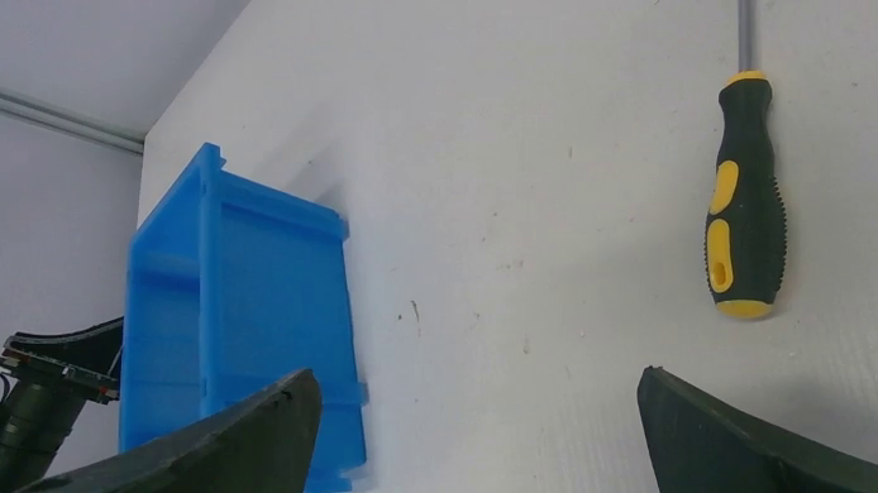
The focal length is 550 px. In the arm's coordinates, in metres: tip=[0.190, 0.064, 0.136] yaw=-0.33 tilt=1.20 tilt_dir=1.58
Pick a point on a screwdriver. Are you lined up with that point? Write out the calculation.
Screwdriver: at (745, 209)
Where the gripper would land, going straight down: (668, 389)
Error right in the picture ≈ 0.046 m
Error up in the picture ≈ 0.066 m
Picture right, in the arm's axes = (cos(yaw), sin(yaw)) = (cos(-0.33), sin(-0.33)) = (0.946, -0.324)
Picture up, in the arm's axes = (-sin(yaw), cos(yaw)) = (0.324, 0.946)
Move = error right × picture right + error up × picture up = 0.046 × (0.946, -0.324) + 0.066 × (0.324, 0.946) = (0.065, 0.048) m
Target = tip + move = (0.190, 0.064) + (0.065, 0.048) = (0.255, 0.112) m
Distance to move = √(0.065² + 0.048²) = 0.081 m
Lined up (within 0.02 m)? 0.081 ≥ 0.02, so no
